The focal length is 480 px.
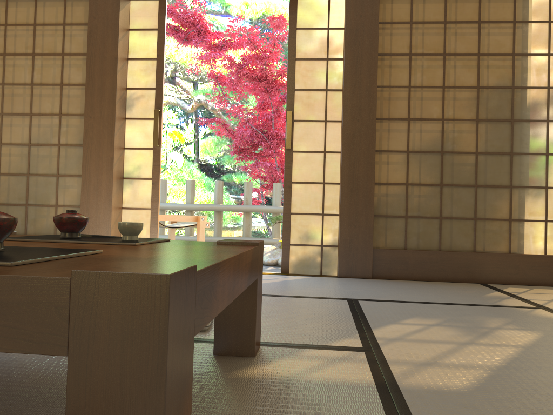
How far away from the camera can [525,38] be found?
362cm

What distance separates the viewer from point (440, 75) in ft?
12.0

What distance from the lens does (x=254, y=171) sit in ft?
23.6

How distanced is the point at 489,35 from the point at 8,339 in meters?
3.90

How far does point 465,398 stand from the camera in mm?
1169

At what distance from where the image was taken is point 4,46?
399cm

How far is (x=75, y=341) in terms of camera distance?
23.9 inches

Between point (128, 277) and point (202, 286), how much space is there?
0.59 feet

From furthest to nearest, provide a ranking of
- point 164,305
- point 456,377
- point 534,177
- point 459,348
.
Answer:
point 534,177 → point 459,348 → point 456,377 → point 164,305

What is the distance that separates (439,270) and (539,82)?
5.25ft

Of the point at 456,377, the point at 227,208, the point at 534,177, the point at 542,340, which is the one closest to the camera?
the point at 456,377

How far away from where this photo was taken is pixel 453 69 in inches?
144

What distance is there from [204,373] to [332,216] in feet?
8.64

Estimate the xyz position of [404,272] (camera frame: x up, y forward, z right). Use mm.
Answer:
(-486, 3607, 966)

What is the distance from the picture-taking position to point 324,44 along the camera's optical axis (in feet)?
12.7

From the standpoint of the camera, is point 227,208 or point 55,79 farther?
point 227,208

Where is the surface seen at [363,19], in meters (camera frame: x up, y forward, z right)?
(1.43, 3.64, 0.66)

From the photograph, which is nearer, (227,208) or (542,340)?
(542,340)

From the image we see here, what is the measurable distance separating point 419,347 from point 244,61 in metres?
5.62

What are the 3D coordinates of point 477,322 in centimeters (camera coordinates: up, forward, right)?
(-50, 209, 88)

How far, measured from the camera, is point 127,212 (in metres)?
3.98

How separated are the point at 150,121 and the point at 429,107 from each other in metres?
2.24

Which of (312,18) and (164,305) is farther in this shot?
(312,18)
